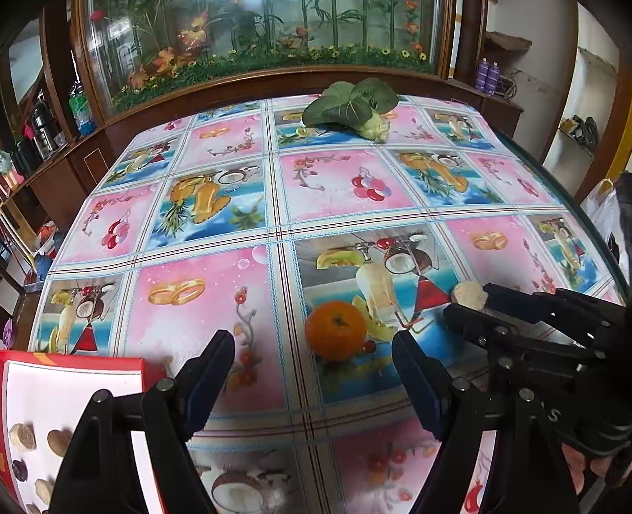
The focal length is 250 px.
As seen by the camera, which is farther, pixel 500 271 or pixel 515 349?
pixel 500 271

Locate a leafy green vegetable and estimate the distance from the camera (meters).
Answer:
[352,105], 0.298 meters

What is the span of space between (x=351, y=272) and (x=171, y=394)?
5.73 inches

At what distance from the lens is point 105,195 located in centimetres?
26.0

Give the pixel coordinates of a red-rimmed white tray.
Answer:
[68,368]

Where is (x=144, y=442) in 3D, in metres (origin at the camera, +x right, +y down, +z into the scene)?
(-0.107, 0.115, 0.096)

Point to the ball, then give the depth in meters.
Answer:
(469,293), 0.153 meters

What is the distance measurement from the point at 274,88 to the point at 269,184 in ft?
3.157

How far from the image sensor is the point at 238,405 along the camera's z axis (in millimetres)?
125

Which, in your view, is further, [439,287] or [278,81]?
[278,81]

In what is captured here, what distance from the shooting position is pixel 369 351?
14.7 centimetres

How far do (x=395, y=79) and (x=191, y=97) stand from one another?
955 millimetres

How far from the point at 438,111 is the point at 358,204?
364 mm

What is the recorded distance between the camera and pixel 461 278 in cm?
17.9

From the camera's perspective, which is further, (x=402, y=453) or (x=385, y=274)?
(x=385, y=274)

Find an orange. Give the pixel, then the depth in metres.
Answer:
(336, 330), 0.127 metres

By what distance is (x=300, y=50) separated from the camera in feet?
2.830

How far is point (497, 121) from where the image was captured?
102.4 centimetres

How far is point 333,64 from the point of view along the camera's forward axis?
3.017 ft

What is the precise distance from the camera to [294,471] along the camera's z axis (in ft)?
0.328

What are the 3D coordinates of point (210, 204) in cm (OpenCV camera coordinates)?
(-10.8, -5.4, 23.8)
